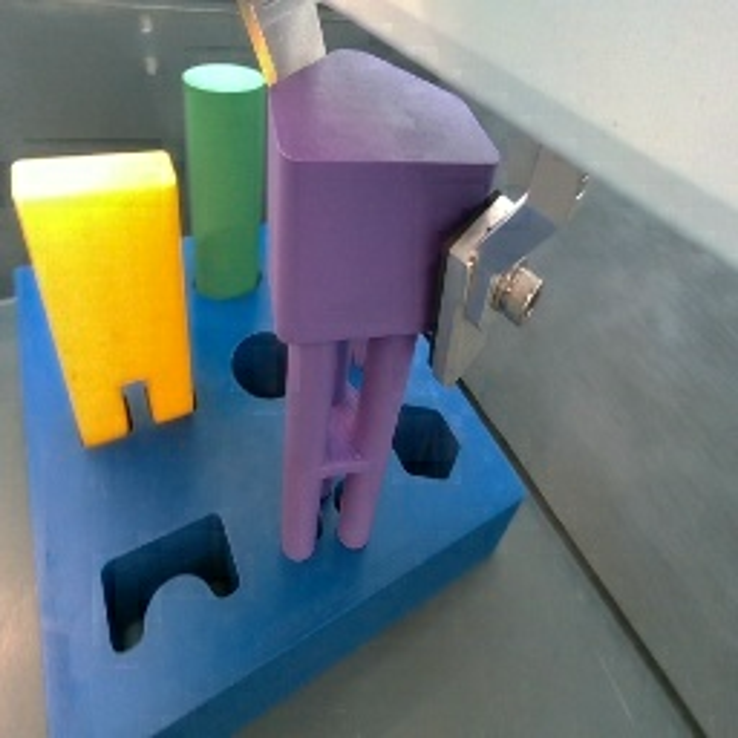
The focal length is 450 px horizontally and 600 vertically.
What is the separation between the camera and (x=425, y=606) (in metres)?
0.258

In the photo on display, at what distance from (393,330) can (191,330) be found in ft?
0.583

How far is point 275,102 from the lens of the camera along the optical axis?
0.120 metres

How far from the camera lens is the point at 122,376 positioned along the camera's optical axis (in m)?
0.207

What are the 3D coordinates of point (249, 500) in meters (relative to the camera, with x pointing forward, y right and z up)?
(0.218, -0.054, -0.048)

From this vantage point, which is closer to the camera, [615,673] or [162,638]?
[162,638]

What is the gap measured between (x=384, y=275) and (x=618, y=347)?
0.246 m

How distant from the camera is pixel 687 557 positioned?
0.260 meters

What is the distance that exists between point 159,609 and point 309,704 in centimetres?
8.4

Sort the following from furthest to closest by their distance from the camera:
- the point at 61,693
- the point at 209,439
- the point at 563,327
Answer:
the point at 563,327
the point at 209,439
the point at 61,693

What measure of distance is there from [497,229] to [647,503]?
23.9 cm

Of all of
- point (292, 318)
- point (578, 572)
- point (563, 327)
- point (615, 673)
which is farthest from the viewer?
point (563, 327)

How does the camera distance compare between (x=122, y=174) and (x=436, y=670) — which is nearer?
(x=122, y=174)

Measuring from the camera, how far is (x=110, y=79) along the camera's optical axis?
312 millimetres

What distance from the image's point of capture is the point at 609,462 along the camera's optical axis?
11.51 inches

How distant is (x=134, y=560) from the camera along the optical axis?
0.649ft

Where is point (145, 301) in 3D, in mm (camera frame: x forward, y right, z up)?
(193, -93, 22)

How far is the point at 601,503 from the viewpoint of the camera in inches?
11.43

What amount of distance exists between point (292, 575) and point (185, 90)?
0.190 metres

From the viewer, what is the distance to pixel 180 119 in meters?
0.345

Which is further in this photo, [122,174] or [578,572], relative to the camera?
[578,572]

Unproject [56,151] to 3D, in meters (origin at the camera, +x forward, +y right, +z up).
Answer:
(0.311, -0.213, 0.114)
